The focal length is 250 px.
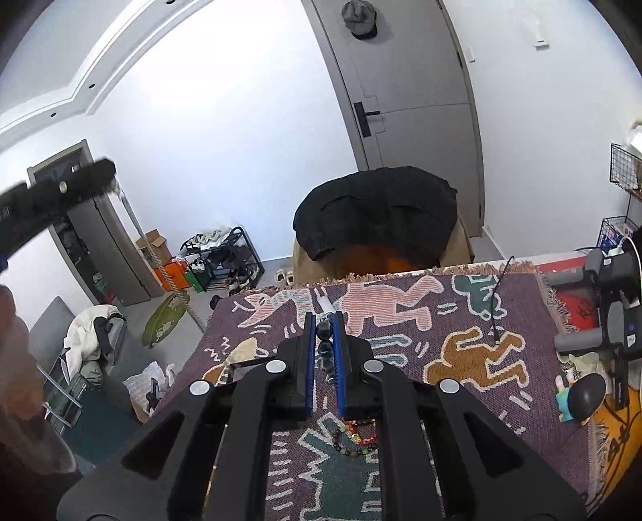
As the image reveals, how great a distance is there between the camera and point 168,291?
2.50 metres

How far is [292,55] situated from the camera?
1191mm

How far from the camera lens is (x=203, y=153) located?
1673mm

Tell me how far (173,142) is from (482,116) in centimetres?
230.4

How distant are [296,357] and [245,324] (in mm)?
518

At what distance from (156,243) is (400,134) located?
2466 millimetres

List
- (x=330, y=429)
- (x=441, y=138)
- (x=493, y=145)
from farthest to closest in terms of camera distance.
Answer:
(x=441, y=138) → (x=493, y=145) → (x=330, y=429)

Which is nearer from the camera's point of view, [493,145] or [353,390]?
[353,390]

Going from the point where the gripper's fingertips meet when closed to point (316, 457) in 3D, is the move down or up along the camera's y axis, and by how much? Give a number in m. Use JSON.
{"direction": "down", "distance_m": 0.252}

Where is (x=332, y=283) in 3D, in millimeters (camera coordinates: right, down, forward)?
(25, 64, 582)

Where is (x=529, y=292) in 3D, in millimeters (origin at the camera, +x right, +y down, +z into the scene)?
(413, 71, 355)

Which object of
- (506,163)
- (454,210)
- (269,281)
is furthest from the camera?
(269,281)

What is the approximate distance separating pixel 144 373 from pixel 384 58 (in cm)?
237.6

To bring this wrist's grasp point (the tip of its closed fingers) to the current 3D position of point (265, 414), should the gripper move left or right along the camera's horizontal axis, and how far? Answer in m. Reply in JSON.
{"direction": "left", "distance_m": 0.016}

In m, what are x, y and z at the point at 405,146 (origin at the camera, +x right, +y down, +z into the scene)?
(0.555, -0.724, 1.442)

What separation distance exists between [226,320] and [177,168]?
71.31 inches

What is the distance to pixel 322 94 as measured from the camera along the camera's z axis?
4.384 ft

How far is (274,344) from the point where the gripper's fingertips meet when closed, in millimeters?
396

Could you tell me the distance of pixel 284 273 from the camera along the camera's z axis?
203.4 centimetres

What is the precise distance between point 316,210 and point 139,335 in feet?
7.93

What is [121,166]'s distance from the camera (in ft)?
5.87

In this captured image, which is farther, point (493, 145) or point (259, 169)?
point (259, 169)

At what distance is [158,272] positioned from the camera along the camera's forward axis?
2374mm

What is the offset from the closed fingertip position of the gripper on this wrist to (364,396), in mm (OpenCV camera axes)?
(13, 8, -61)

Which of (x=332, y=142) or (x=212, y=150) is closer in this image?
(x=332, y=142)

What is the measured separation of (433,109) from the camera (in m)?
1.25

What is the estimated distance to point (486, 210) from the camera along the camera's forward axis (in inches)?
59.07
